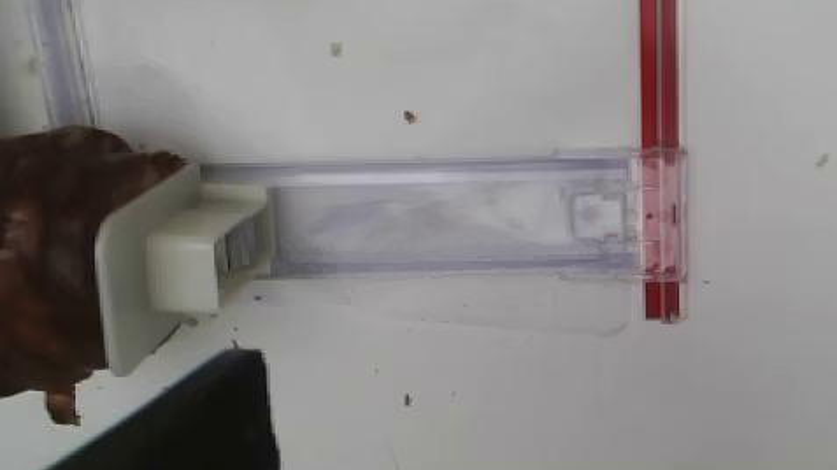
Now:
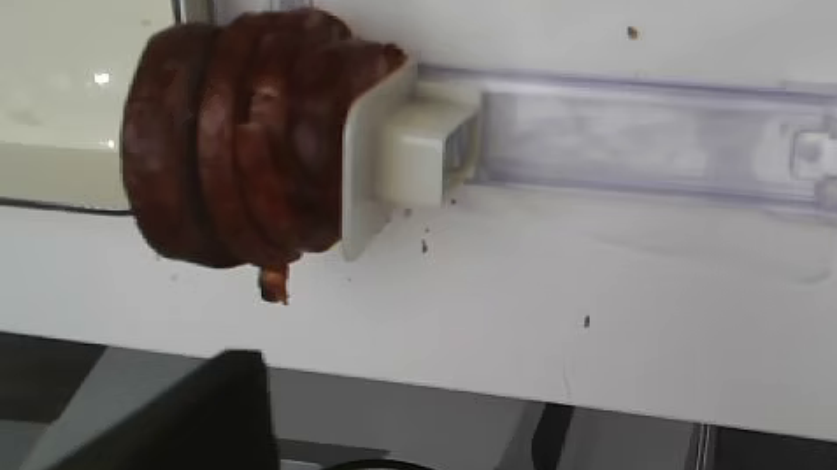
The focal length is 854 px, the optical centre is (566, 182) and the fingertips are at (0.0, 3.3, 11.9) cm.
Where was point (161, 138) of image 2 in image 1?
out of view
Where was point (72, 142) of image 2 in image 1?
out of view
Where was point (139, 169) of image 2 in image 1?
out of view
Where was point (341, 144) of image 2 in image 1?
[94, 261]
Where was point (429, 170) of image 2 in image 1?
[201, 275]
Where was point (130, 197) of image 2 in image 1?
out of view
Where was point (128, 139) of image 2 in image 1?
out of view
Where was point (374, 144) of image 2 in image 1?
[141, 255]
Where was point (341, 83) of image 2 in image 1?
[94, 199]
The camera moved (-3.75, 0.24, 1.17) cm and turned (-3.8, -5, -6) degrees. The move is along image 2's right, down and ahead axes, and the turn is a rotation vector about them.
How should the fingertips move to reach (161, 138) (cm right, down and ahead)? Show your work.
Match in image 1: out of view, so can't triangulate
Estimated depth ≈ 18.4 cm
Right of the camera = (x - centre x) × depth / focal length = (161 - 566) × 18.4 / 854 = -8.7 cm
Down from the camera = (y - centre y) × depth / focal length = (138 - 182) × 18.4 / 854 = -0.9 cm
From the fingertips = (right, down, depth) - fingertips = (-8.7, -0.9, 18.4) - (0.0, 3.3, 11.9) = (-8.7, -4.2, 6.5) cm
If I closed now, would that point be between the fingertips? no
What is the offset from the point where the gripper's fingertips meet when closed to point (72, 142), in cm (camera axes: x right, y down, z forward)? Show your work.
Match in image 1: out of view, so can't triangulate
Estimated depth ≈ 26.7 cm
Right of the camera ≈ -15.3 cm
Down from the camera ≈ -1.2 cm
From the fingertips = (right, down, depth) - fingertips = (-15.3, -1.2, 26.7) - (0.0, 3.3, 11.9) = (-15.3, -4.5, 14.8) cm
If I closed now, would that point be between the fingertips? no
